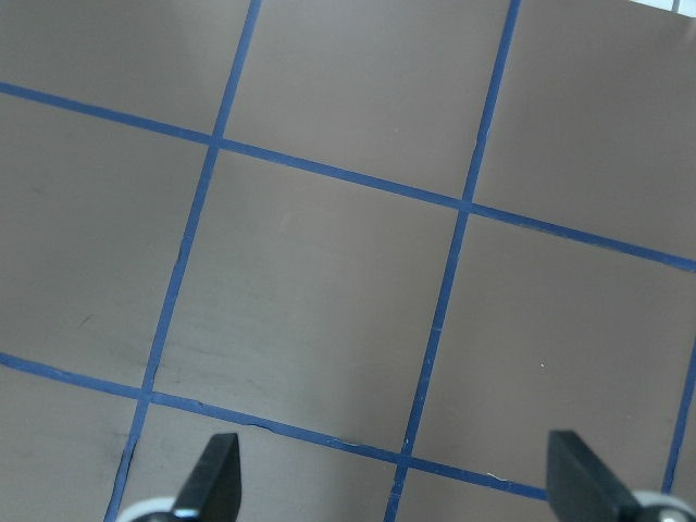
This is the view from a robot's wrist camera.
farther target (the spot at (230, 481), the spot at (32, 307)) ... The spot at (32, 307)
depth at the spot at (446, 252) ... 46.9 cm
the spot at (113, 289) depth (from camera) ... 46.0 cm
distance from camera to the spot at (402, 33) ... 48.1 cm
